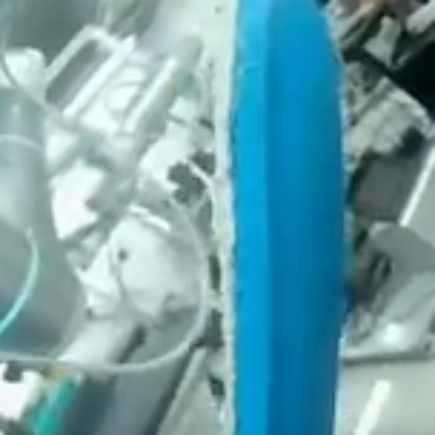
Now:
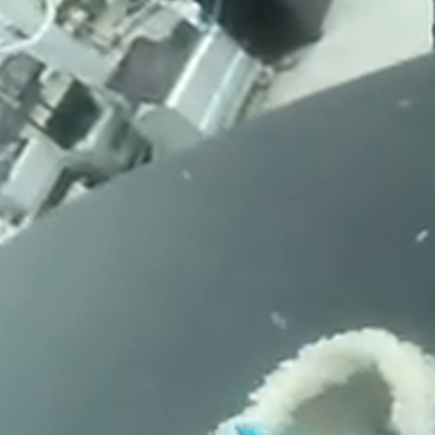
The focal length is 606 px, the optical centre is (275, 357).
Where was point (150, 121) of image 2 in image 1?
[385, 238]
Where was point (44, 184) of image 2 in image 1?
hidden
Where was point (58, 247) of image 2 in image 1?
out of view
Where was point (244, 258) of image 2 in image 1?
out of view
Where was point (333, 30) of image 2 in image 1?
out of view
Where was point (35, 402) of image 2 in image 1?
out of view
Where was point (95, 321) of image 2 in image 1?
out of view
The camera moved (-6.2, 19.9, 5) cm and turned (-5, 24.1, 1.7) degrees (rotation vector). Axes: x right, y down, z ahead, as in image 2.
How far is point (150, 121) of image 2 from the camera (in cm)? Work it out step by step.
Same point in image 1: (385, 238)
Lens distortion: too large to triangulate
Depth by eye ≈ 182.6 cm
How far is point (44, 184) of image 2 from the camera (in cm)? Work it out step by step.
Same point in image 1: hidden, so can't triangulate
Depth by eye ≈ 301.8 cm
